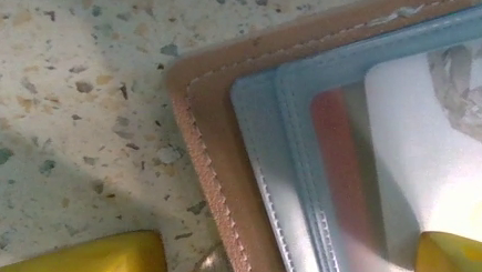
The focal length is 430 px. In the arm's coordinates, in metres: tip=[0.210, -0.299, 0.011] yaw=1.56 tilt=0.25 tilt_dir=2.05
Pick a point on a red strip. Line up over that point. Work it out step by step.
Red strip: pixel (331, 151)
Where the gripper would land: (285, 253)
Gap right in the image ~ 0.008 m
Gap up in the image ~ 0.027 m
Image right, in the arm's axes = (cos(yaw), sin(yaw)) = (cos(1.56), sin(1.56)) = (0.011, 1.000)
Image up, in the arm's axes = (-sin(yaw), cos(yaw)) = (-1.000, 0.011)
Move = gap right * image right + gap up * image up = 0.008 * (0.011, 1.000) + 0.027 * (-1.000, 0.011) = (-0.027, 0.008) m
Target = tip + move = (0.210, -0.299) + (-0.027, 0.008) = (0.183, -0.291) m
Distance to move = sqrt((-0.027)**2 + 0.008**2) = 0.028 m
Already lined up (within 0.02 m)? 0.028 >= 0.02, so no
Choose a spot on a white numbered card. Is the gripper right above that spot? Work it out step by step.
White numbered card: pixel (467, 151)
Where the gripper would land: (285, 253)
Gap right in the image ~ 0.035 m
Gap up in the image ~ 0.024 m
Image right, in the arm's axes = (cos(yaw), sin(yaw)) = (cos(1.56), sin(1.56)) = (0.011, 1.000)
Image up, in the arm's axes = (-sin(yaw), cos(yaw)) = (-1.000, 0.011)
Move = gap right * image right + gap up * image up = 0.035 * (0.011, 1.000) + 0.024 * (-1.000, 0.011) = (-0.024, 0.035) m
Target = tip + move = (0.210, -0.299) + (-0.024, 0.035) = (0.186, -0.264) m
Distance to move = sqrt((-0.024)**2 + 0.035**2) = 0.042 m
Lined up (within 0.02 m)? 0.042 >= 0.02, so no
